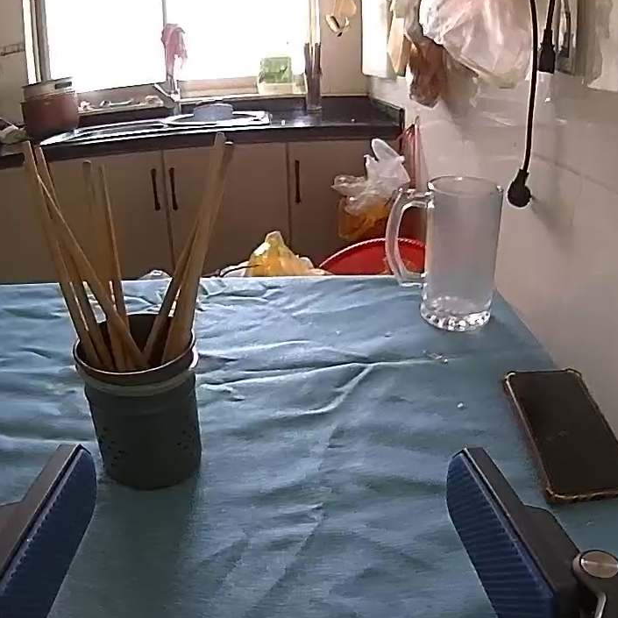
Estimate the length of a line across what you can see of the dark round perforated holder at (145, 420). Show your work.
Real span ~ 7.1 cm
Edge pixels: (92, 418), (197, 412)
Span in the image = sqrt((197 - 92)**2 + (418 - 412)**2) = 105 px
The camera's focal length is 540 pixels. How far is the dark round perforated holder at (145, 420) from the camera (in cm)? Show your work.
Depth = focal length * real span / span in the image = 540 * 7.1 / 105 = 36.5 cm
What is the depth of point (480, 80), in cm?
87.8
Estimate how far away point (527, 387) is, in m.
0.438
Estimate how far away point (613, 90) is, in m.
0.488
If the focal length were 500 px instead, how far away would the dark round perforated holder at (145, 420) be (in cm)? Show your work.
Depth = focal length * real span / span in the image = 500 * 7.1 / 105 = 33.8 cm
